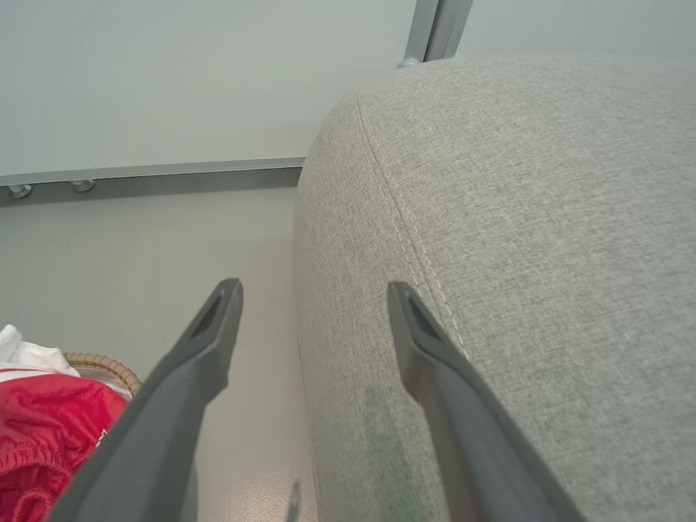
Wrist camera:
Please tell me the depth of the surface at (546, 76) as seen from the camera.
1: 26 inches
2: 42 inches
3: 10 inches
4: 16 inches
3
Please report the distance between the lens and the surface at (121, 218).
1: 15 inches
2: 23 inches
2
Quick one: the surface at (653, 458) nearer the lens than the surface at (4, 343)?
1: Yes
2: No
1
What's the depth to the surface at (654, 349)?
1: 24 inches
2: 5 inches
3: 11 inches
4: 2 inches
2
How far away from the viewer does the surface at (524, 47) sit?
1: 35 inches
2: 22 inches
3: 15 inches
2
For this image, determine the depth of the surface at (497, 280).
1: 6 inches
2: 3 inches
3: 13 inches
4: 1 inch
1
